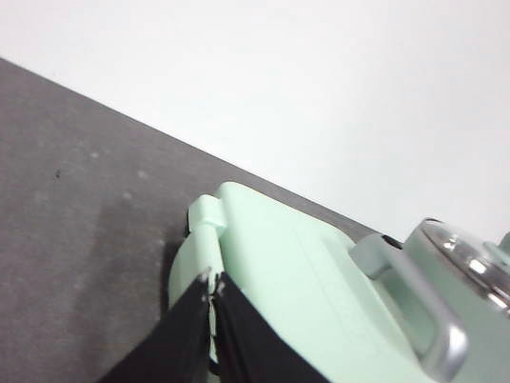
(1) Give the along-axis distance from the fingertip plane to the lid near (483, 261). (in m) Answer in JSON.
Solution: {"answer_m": 0.240}
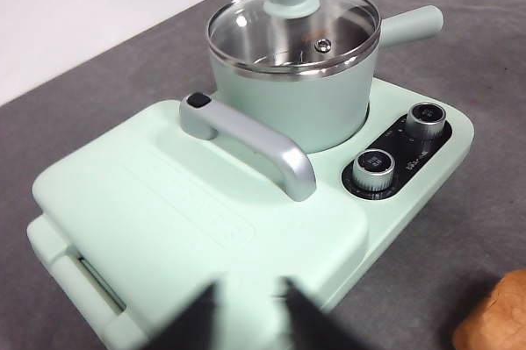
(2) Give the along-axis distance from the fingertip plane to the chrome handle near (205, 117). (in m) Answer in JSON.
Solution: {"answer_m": 0.221}
